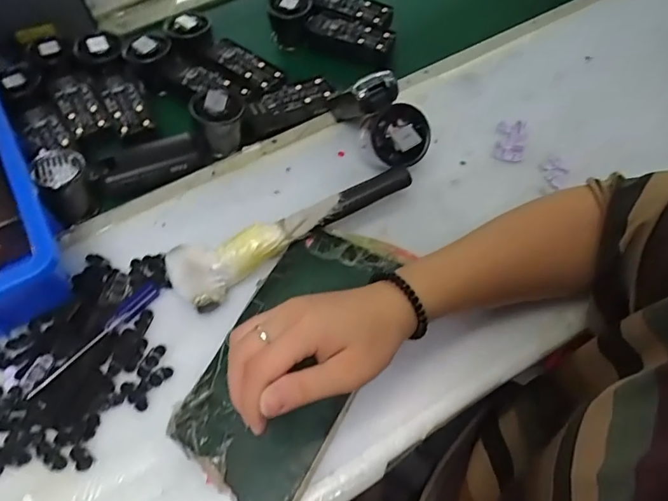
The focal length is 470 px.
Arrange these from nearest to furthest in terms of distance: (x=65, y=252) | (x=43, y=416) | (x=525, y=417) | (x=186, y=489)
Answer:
(x=186, y=489) < (x=43, y=416) < (x=525, y=417) < (x=65, y=252)

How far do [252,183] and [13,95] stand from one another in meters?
0.293

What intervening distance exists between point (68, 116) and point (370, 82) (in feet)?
1.163

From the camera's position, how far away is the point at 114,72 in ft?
1.889

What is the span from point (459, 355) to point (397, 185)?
6.15 inches

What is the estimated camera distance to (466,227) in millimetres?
452

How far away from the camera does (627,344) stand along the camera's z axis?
1.048 ft

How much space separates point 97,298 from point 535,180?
430 mm

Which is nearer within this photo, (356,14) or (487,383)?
(487,383)

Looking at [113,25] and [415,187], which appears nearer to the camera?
[415,187]

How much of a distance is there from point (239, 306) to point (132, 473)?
144 mm

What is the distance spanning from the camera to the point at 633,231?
30.6 cm

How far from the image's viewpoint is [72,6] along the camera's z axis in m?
0.608

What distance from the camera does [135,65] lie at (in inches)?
21.99

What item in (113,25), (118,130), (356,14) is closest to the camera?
(118,130)

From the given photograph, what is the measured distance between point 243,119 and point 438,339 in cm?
31.7

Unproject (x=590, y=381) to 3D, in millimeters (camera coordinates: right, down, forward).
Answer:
(194, 99, 354)

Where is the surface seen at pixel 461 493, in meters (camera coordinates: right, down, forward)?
(0.131, 0.250, 0.483)

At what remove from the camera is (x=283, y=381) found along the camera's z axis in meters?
0.267

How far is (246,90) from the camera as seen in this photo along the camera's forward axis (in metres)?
0.551

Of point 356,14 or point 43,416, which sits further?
point 356,14

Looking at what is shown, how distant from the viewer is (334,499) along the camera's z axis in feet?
1.074

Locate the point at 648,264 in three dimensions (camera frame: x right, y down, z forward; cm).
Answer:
(20.1, 0.9, 29.9)
